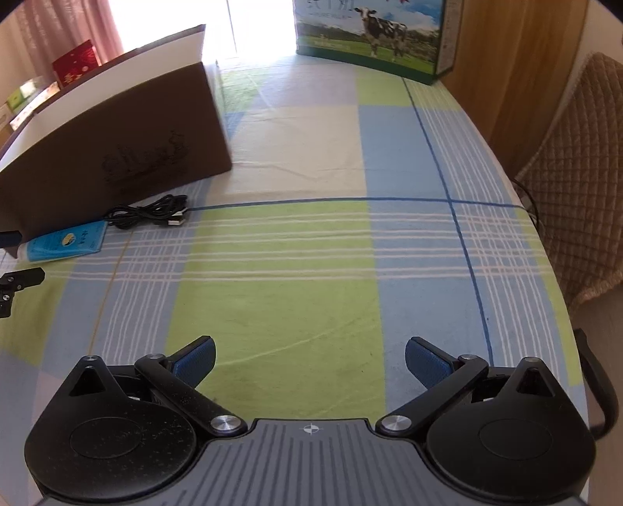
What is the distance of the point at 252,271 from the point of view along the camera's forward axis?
0.213m

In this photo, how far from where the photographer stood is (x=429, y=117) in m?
0.311

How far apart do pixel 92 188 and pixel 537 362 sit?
0.352 metres

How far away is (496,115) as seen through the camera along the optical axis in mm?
575

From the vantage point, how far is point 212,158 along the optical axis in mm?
253

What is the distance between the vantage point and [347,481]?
0.042m

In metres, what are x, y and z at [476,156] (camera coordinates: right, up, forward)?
(0.185, 0.127, 0.270)

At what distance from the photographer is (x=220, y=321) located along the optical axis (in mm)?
193

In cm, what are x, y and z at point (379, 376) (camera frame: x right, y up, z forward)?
(4.2, -6.5, 16.6)

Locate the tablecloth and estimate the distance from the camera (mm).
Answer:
[292, 272], 210 mm

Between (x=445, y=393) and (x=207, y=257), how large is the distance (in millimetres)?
200

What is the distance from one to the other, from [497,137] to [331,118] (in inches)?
24.37

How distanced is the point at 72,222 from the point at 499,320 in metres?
0.423

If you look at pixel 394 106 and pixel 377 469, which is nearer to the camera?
pixel 377 469

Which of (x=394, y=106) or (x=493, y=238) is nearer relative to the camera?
(x=493, y=238)

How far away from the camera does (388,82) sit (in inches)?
14.46

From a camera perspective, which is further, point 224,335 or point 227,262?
point 227,262

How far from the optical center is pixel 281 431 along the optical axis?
56mm
